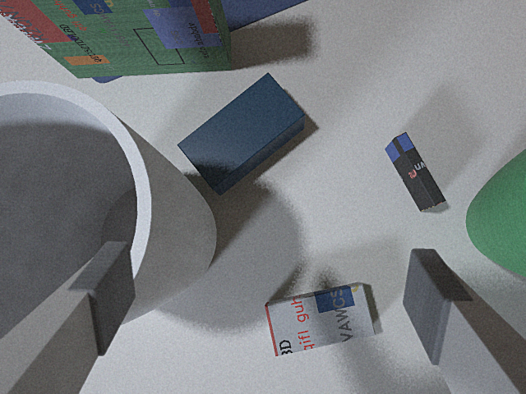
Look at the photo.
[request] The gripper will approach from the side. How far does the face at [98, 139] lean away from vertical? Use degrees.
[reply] Approximately 1 deg.
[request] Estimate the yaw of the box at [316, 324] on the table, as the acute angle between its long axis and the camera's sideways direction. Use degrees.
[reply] Approximately 13 deg.
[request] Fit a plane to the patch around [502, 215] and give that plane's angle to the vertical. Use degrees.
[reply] Approximately 5 deg.
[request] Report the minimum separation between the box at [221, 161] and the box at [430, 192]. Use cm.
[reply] Approximately 6 cm.
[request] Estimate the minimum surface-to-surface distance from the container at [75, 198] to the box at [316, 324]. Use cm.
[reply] Approximately 5 cm.
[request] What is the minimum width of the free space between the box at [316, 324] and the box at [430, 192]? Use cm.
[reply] Approximately 6 cm.
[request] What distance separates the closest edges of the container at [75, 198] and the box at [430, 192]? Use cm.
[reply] Approximately 13 cm.
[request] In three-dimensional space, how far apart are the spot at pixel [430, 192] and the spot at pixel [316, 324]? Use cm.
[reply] Approximately 11 cm.
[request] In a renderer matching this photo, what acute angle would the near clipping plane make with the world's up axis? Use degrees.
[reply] Approximately 81 deg.
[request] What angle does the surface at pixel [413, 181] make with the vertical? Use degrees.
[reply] Approximately 0 deg.
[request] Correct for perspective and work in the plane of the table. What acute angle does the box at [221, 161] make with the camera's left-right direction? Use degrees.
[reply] Approximately 39 deg.
